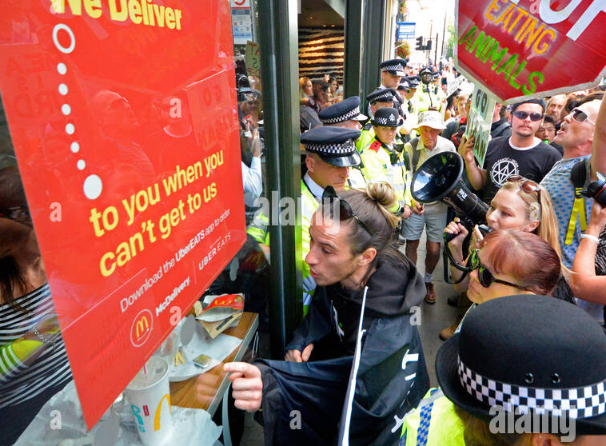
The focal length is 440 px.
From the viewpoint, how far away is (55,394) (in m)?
1.64

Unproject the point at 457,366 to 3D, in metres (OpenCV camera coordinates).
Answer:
(0.43, 0.41, 1.22)

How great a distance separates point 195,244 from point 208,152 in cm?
31

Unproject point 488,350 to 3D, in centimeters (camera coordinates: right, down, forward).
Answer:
(43, 30, 102)

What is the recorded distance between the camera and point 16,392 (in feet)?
5.17

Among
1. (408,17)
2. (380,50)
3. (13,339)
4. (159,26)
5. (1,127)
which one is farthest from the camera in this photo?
(408,17)

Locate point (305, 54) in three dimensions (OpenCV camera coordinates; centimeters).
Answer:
(6, -413, 1121)

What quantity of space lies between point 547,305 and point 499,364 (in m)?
0.20

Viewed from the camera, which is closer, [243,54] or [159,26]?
[159,26]

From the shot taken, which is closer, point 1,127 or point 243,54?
point 1,127

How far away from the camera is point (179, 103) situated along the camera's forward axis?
1244 millimetres

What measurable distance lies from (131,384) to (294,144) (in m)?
1.35

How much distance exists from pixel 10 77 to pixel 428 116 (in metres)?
4.69

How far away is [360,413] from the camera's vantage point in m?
1.58

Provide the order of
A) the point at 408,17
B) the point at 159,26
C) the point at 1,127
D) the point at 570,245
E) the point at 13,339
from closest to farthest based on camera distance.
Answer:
the point at 159,26, the point at 1,127, the point at 13,339, the point at 570,245, the point at 408,17

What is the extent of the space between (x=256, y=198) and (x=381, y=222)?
72cm

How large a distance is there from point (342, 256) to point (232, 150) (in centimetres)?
69

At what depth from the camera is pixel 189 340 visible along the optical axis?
2.11 meters

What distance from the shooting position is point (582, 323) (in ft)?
3.41

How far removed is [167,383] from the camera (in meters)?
1.51

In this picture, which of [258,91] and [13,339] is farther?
[258,91]

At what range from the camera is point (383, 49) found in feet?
34.9

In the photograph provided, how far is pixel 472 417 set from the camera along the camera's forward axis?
3.74 feet
